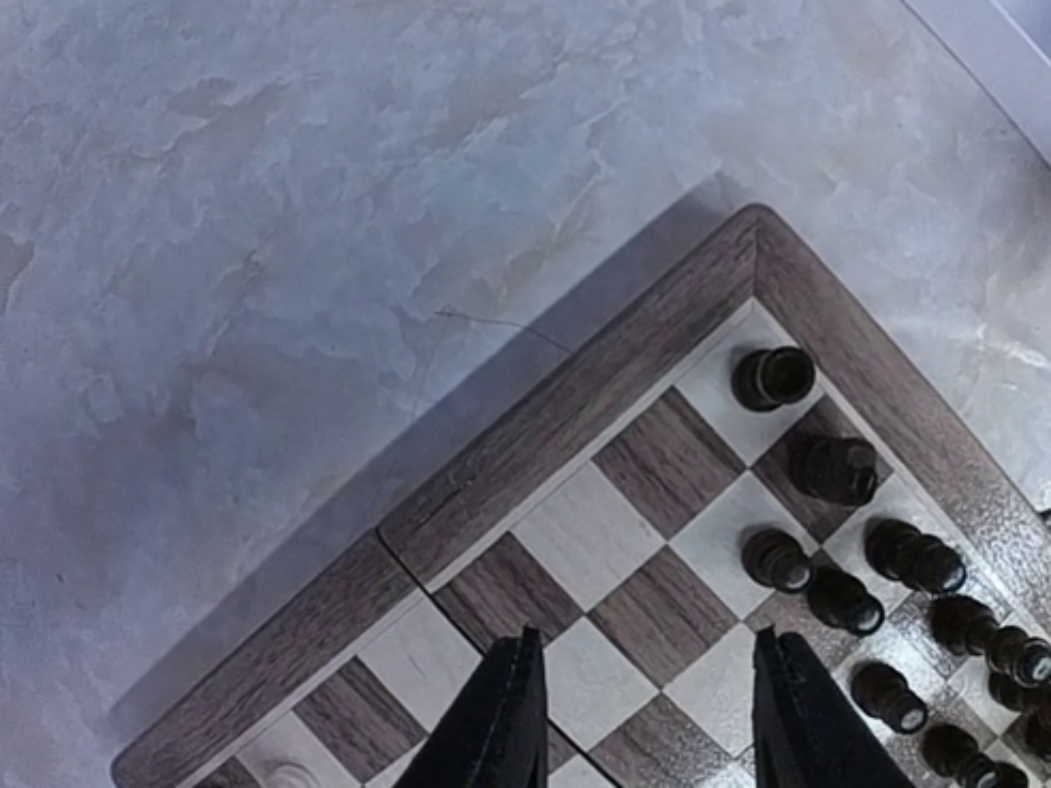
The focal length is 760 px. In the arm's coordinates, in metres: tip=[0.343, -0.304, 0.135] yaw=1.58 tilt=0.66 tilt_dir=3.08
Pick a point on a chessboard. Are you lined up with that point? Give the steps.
Chessboard: at (597, 517)
Where the gripper would land if lowered straight down: (626, 560)
Error right in the picture ≈ -0.007 m
Error up in the picture ≈ 0.012 m
Picture right, in the arm's axes = (cos(yaw), sin(yaw)) = (cos(1.58), sin(1.58)) = (-0.009, 1.000)
Picture up, in the arm's axes = (-sin(yaw), cos(yaw)) = (-1.000, -0.009)
Move = error right * picture right + error up * picture up = -0.007 * (-0.009, 1.000) + 0.012 * (-1.000, -0.009) = (-0.012, -0.007) m
Goal = tip + move = (0.343, -0.304) + (-0.012, -0.007) = (0.331, -0.311) m
Distance to move = sqrt((-0.012)^2 + (-0.007)^2) = 0.014 m
Lined up (within 0.02 m)? 0.014 < 0.02, so yes
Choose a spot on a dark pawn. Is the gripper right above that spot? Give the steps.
Dark pawn: at (881, 692)
Where the gripper would land if lowered straight down: (626, 560)
Error right in the picture ≈ 0.068 m
Error up in the picture ≈ -0.040 m
Picture right, in the arm's axes = (cos(yaw), sin(yaw)) = (cos(1.58), sin(1.58)) = (-0.009, 1.000)
Picture up, in the arm's axes = (-sin(yaw), cos(yaw)) = (-1.000, -0.009)
Move = error right * picture right + error up * picture up = 0.068 * (-0.009, 1.000) + (-0.040) * (-1.000, -0.009) = (0.039, 0.068) m
Goal = tip + move = (0.343, -0.304) + (0.039, 0.068) = (0.382, -0.236) m
Distance to move = sqrt(0.039^2 + 0.068^2) = 0.078 m
Lined up (within 0.02 m)? 0.078 >= 0.02, so no
